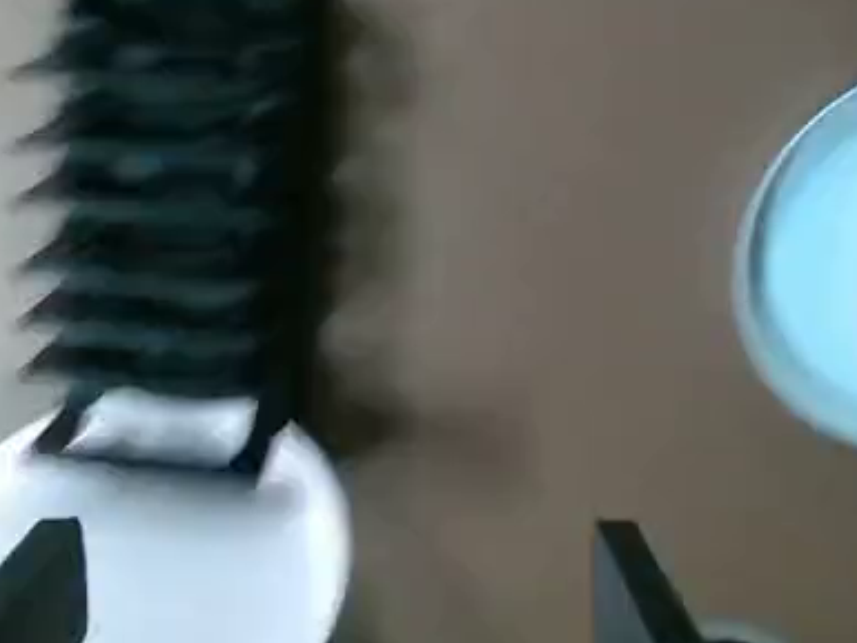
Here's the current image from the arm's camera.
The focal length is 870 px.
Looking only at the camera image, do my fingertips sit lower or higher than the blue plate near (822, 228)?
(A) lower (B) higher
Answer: A
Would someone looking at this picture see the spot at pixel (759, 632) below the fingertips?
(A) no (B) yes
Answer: B
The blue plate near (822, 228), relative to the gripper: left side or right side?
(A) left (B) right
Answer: B
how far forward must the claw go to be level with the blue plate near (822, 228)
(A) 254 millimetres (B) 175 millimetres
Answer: A
